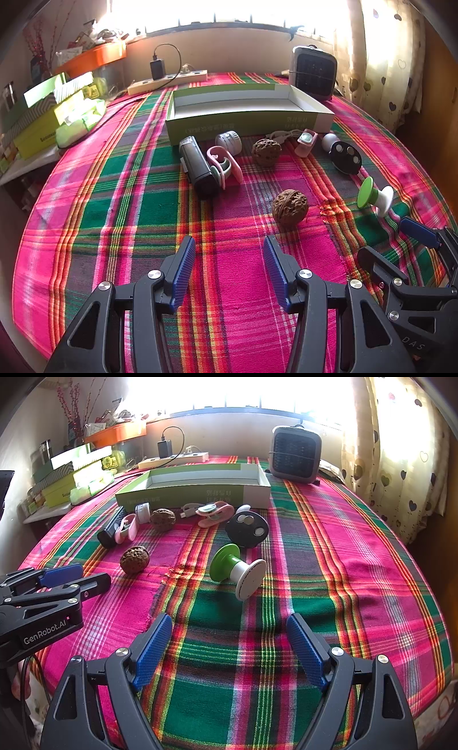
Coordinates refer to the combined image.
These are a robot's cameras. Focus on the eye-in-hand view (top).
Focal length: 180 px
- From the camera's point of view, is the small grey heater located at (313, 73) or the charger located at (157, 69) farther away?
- The charger
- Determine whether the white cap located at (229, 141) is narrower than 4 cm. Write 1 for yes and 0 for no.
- 1
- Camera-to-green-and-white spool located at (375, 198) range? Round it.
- 12 cm
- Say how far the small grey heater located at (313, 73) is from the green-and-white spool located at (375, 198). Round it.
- 34 cm
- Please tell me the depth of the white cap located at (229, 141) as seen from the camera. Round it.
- 17 cm
